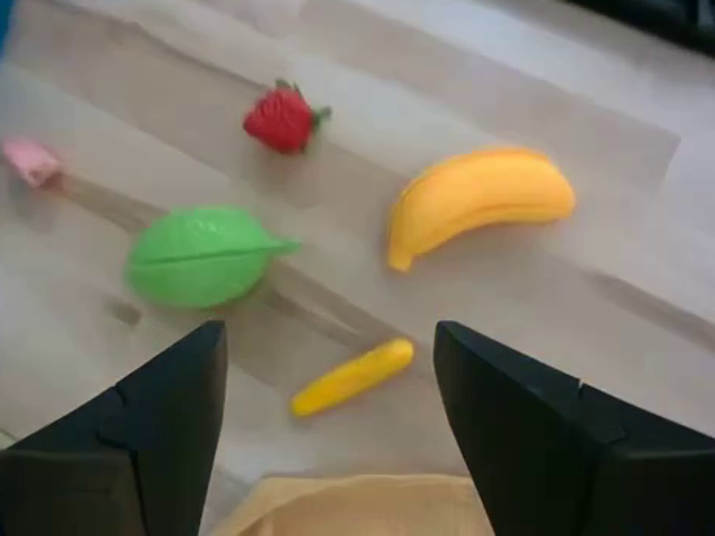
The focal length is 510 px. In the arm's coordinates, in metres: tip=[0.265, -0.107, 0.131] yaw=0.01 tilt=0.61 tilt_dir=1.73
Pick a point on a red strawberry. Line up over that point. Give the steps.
Red strawberry: pixel (281, 117)
Spot straight below the gripper: (348, 362)
Error right in the image ~ -0.031 m
Error up in the image ~ 0.121 m
Image right, in the arm's axes = (cos(yaw), sin(yaw)) = (cos(0.01), sin(0.01)) = (1.000, 0.010)
Image up, in the arm's axes = (-sin(yaw), cos(yaw)) = (-0.010, 1.000)
Move = error right * image right + error up * image up = -0.031 * (1.000, 0.010) + 0.121 * (-0.010, 1.000) = (-0.032, 0.121) m
Goal = tip + move = (0.265, -0.107) + (-0.032, 0.121) = (0.233, 0.014) m
Distance to move = sqrt((-0.032)**2 + 0.121**2) = 0.125 m
Lined up already (within 0.02 m)? 0.125 >= 0.02, so no
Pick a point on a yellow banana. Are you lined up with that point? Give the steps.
Yellow banana: pixel (480, 199)
Spot straight below the gripper: (348, 362)
Error right in the image ~ 0.064 m
Error up in the image ~ 0.074 m
Image right, in the arm's axes = (cos(yaw), sin(yaw)) = (cos(0.01), sin(0.01)) = (1.000, 0.010)
Image up, in the arm's axes = (-sin(yaw), cos(yaw)) = (-0.010, 1.000)
Move = error right * image right + error up * image up = 0.064 * (1.000, 0.010) + 0.074 * (-0.010, 1.000) = (0.063, 0.075) m
Goal = tip + move = (0.265, -0.107) + (0.063, 0.075) = (0.328, -0.032) m
Distance to move = sqrt(0.063**2 + 0.075**2) = 0.098 m
Lined up (within 0.02 m)? 0.098 >= 0.02, so no
